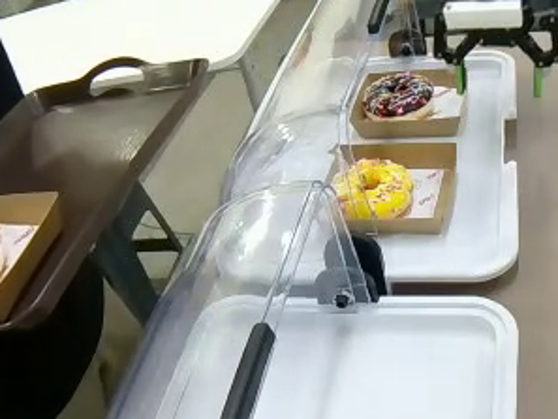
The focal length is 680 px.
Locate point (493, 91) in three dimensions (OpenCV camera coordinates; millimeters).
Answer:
(283, -163, 874)

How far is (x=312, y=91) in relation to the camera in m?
0.61

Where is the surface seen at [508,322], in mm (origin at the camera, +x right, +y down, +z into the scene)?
(195, 96, 553)

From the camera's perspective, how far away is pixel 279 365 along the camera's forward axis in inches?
23.75

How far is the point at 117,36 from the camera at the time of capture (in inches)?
57.87

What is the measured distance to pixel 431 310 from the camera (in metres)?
0.59

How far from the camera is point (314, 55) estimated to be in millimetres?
662

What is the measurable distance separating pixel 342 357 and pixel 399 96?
393 millimetres

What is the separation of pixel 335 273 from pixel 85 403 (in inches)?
14.86

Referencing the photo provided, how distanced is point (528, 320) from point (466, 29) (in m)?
0.30

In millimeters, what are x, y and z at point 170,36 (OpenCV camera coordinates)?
(-233, -358, 1381)

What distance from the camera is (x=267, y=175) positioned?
0.56m

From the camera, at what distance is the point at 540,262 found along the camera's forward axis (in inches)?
24.78

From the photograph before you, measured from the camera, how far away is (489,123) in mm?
817

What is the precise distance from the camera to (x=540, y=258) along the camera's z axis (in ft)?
2.07

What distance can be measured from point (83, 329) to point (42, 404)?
0.10m

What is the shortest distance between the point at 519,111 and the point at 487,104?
0.04 metres
